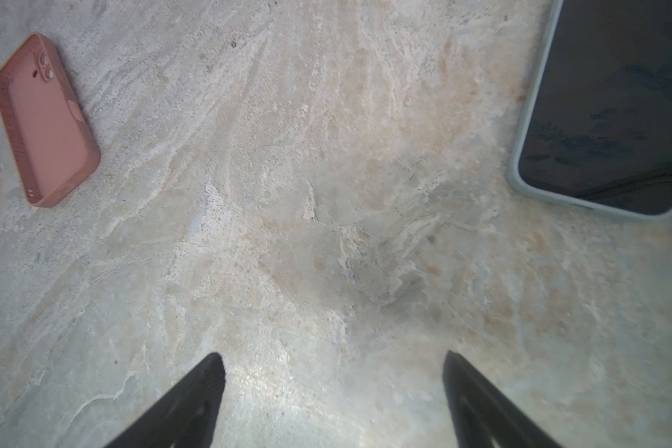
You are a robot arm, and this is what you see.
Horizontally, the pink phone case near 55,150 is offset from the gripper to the left.
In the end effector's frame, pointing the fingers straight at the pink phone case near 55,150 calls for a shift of 25.1 centimeters to the left and 4.2 centimeters up.
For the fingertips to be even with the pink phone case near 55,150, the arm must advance 17.4 centimeters.
